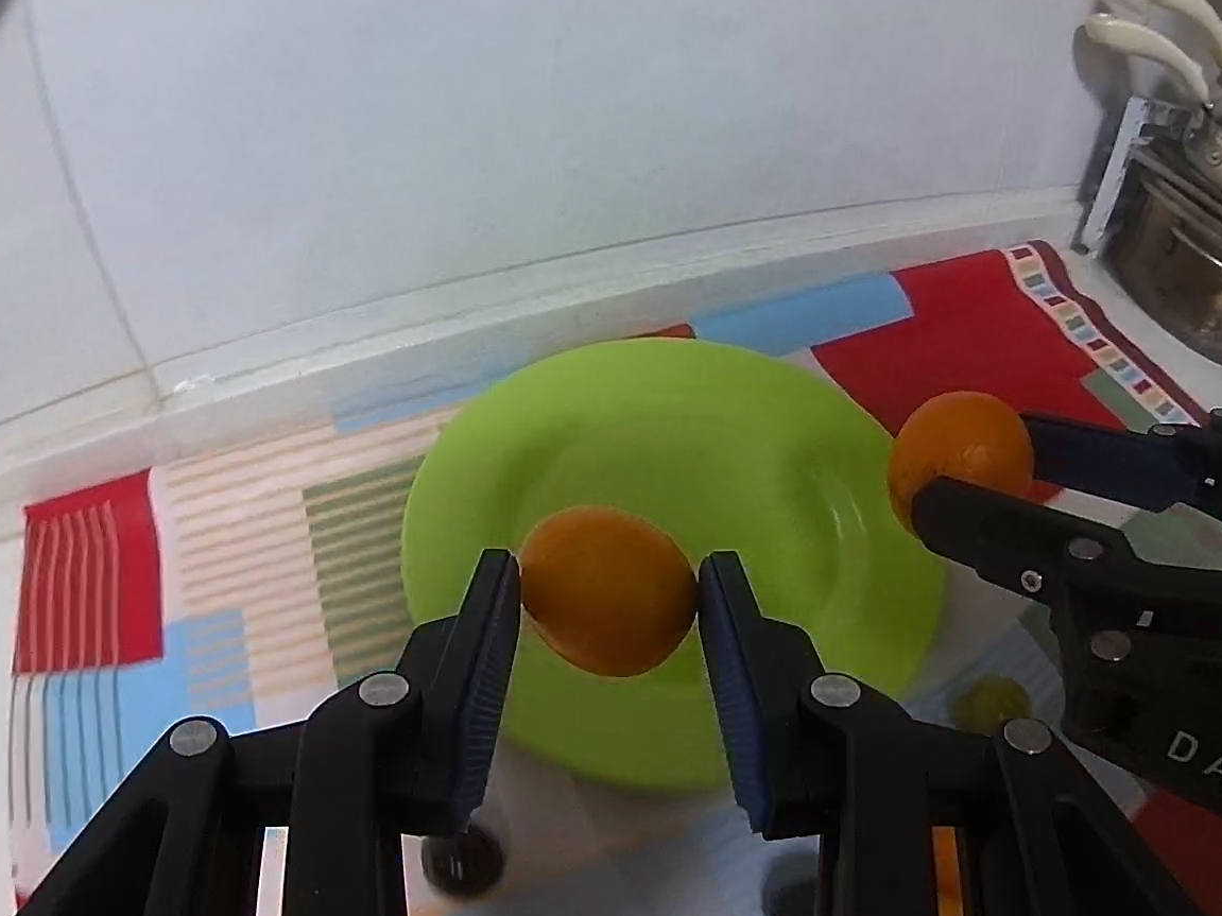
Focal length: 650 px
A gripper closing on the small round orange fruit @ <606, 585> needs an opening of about 3.5 centimeters.
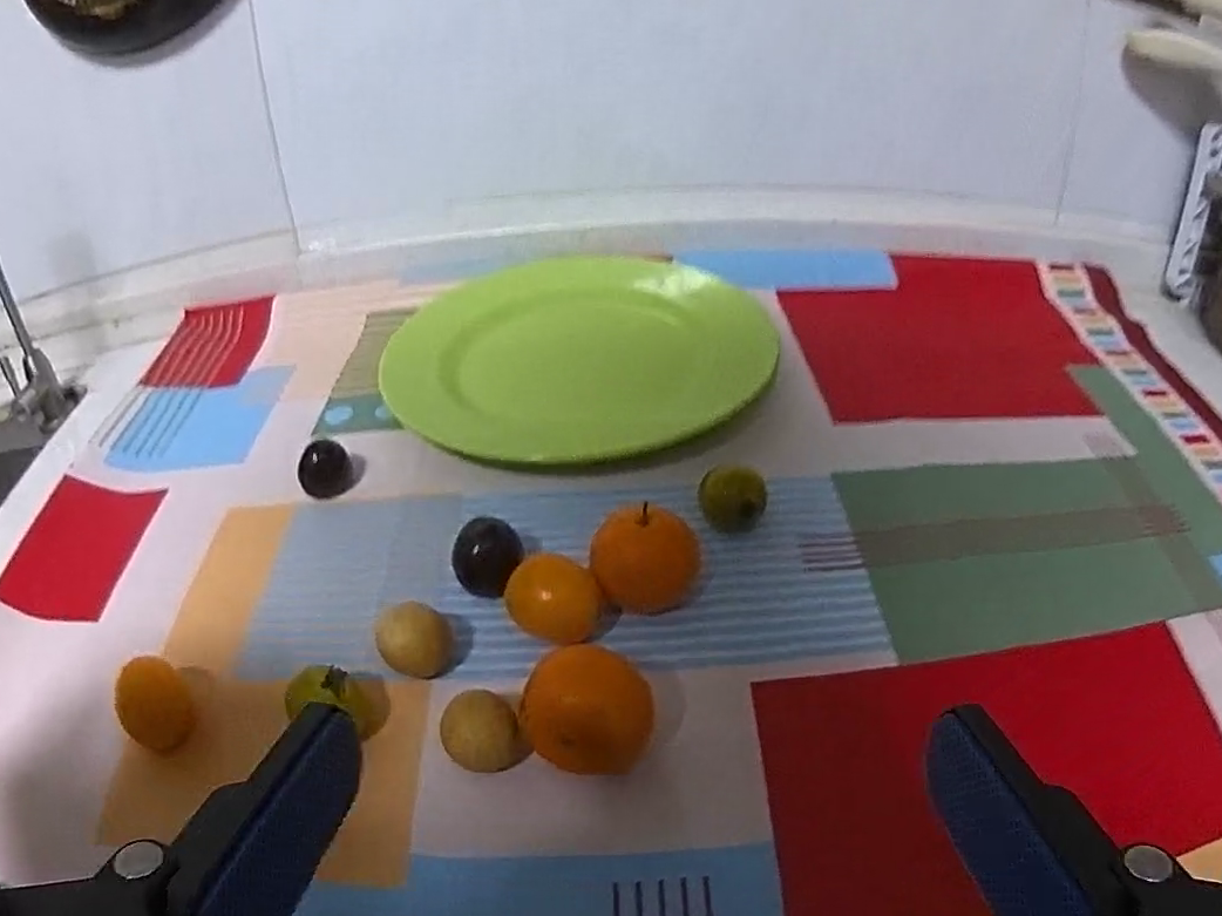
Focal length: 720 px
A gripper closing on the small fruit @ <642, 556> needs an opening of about 3.9 centimeters.
